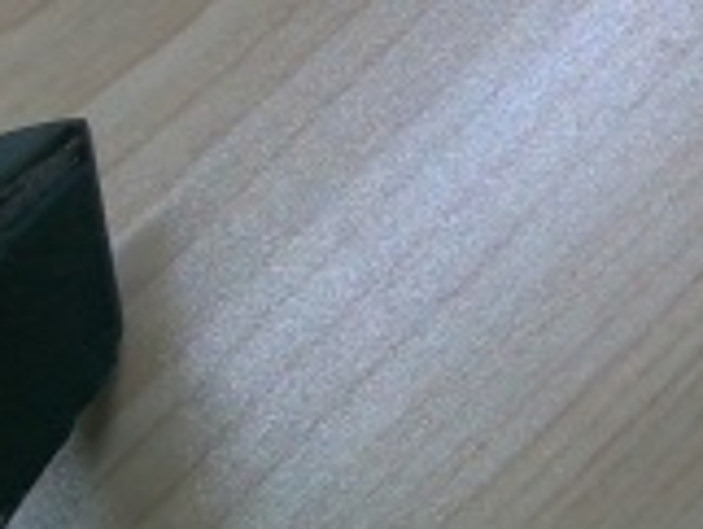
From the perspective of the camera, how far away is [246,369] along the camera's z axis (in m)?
0.100

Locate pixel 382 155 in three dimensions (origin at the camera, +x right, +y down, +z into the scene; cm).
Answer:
(0.4, -1.2, 10.5)

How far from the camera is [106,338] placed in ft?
0.330

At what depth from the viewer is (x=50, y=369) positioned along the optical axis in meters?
0.084

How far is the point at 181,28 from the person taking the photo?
0.113 meters

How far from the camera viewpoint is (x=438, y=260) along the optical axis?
0.330 feet

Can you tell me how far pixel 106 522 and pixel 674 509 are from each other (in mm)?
54

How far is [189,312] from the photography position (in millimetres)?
103

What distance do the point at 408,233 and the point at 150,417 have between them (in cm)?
3.1

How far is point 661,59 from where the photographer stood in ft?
0.340

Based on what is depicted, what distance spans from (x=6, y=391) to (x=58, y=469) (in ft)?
0.082

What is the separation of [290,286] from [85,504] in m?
0.028

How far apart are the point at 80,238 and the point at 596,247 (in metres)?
0.050

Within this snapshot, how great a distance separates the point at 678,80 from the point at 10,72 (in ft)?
0.251

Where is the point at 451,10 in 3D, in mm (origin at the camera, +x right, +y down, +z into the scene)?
(12, -30, 109)

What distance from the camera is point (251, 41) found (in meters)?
0.112

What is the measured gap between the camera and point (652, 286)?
0.096 m

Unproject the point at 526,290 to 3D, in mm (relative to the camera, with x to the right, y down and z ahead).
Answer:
(19, 3, 98)
